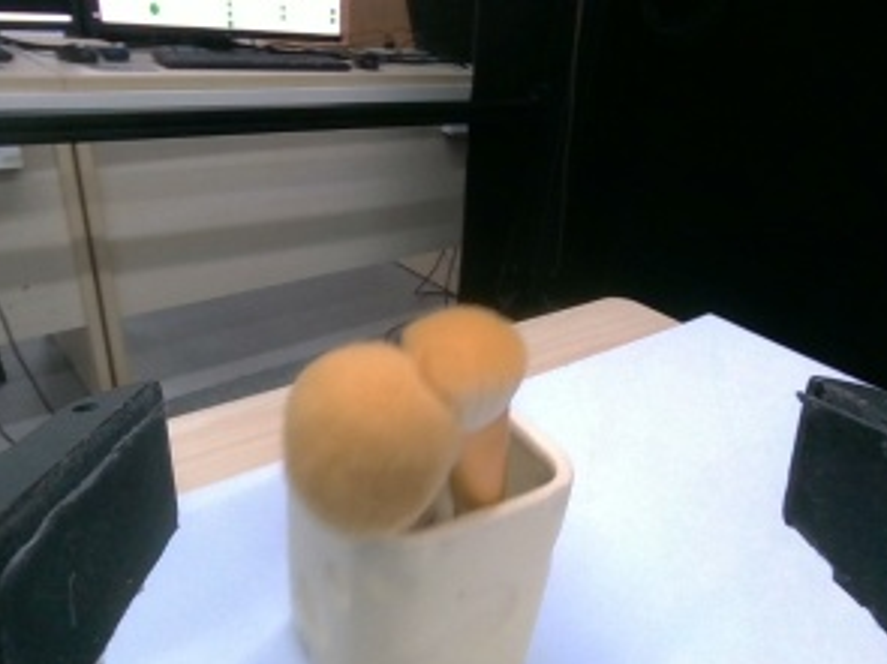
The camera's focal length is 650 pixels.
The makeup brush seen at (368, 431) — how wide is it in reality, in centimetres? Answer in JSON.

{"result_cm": 4.3}

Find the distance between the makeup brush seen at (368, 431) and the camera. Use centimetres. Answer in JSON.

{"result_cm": 14.1}

